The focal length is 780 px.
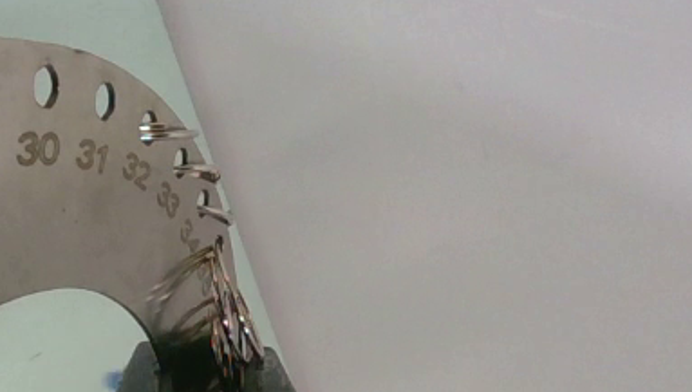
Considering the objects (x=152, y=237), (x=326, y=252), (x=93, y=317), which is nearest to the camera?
(x=152, y=237)

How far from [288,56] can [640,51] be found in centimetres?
24.9

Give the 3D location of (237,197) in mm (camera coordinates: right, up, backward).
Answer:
(-98, -2, -682)

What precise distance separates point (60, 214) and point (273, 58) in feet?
1.746

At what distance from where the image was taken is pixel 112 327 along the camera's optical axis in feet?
1.771

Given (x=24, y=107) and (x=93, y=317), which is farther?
(x=93, y=317)

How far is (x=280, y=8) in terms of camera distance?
0.615 metres

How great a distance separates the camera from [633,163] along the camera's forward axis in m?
0.528

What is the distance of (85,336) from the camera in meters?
0.517

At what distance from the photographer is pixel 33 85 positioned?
0.344 ft

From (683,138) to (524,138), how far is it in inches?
3.69

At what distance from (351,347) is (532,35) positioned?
287 millimetres

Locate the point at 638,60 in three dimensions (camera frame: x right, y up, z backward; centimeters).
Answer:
(17.2, 8.0, -51.3)

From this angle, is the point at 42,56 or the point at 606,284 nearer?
the point at 42,56

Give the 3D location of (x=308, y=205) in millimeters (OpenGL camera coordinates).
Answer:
(-34, -8, -648)

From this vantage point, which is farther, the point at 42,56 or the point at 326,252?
the point at 326,252

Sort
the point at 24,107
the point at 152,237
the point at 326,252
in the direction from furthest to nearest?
1. the point at 326,252
2. the point at 152,237
3. the point at 24,107

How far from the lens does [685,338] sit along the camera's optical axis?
53.8cm

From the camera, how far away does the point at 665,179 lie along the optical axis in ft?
1.713

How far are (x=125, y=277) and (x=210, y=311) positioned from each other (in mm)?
21

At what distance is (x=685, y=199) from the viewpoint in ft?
1.703

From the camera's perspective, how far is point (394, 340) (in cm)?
64.2

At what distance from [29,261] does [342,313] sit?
562mm
